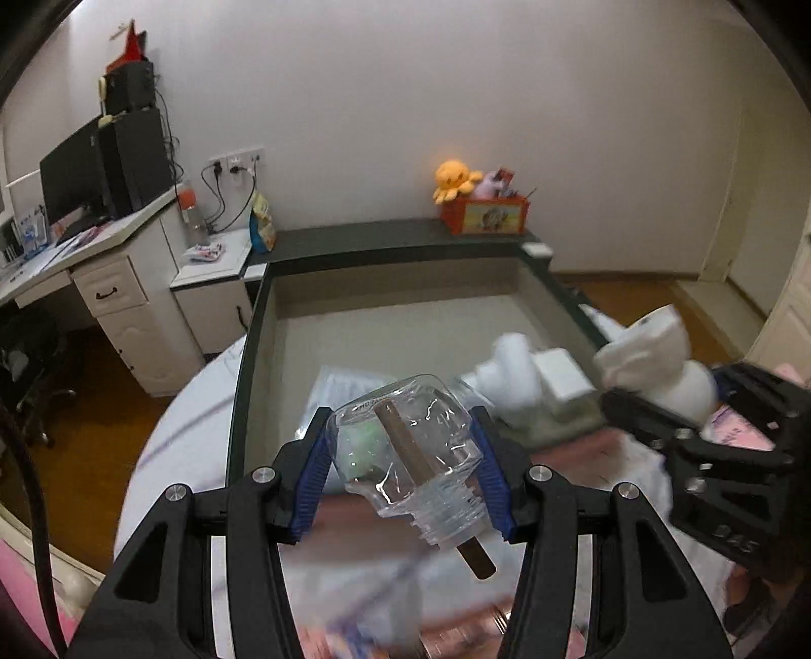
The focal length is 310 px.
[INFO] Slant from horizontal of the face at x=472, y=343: 0 deg
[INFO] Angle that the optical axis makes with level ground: 43 deg
